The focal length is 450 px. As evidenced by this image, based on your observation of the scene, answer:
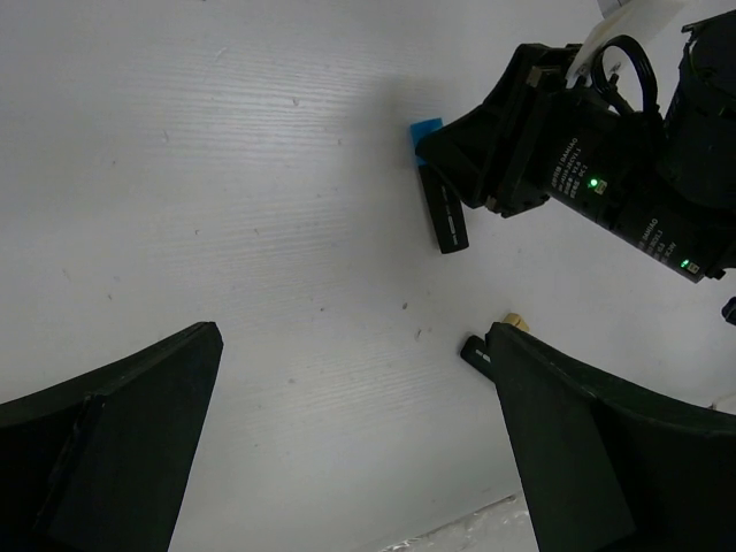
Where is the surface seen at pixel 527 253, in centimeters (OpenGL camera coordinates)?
(14.5, 2.7, -41.7)

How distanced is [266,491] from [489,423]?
20.8 cm

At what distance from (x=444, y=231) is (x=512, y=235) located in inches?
3.24

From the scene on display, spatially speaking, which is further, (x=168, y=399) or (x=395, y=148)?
(x=395, y=148)

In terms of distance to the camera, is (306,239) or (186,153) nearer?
(186,153)

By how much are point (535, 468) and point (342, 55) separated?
0.993 feet

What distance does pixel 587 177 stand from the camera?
24.1 centimetres

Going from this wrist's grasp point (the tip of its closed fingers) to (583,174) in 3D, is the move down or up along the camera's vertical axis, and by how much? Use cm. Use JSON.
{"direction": "up", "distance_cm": 7.5}

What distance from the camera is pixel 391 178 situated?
0.347 meters

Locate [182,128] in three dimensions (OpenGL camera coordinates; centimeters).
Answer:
(-11.8, 9.6, -27.9)

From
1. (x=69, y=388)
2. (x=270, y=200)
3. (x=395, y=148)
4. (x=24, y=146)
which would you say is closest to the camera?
(x=69, y=388)

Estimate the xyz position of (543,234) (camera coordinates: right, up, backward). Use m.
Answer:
(0.162, 0.046, -0.423)

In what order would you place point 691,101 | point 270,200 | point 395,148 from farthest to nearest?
point 395,148
point 270,200
point 691,101

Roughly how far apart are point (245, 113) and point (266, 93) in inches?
0.79

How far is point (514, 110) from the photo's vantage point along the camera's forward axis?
254 mm

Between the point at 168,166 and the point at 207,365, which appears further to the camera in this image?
the point at 168,166

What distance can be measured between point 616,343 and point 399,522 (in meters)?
0.300

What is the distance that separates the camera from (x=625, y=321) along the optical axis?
19.31 inches

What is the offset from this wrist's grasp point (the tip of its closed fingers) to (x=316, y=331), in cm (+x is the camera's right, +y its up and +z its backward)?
(-3.4, -2.0, -18.2)

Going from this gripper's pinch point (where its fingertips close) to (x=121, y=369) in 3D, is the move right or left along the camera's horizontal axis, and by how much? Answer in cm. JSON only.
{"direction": "left", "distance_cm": 5.1}

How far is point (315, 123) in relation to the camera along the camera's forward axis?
0.317 meters

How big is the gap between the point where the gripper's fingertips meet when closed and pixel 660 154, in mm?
168

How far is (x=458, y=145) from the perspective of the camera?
308 mm

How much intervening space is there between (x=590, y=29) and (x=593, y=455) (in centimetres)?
47.5

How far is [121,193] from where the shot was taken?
0.877 ft

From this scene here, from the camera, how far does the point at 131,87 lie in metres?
0.265

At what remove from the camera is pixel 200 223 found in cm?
28.9
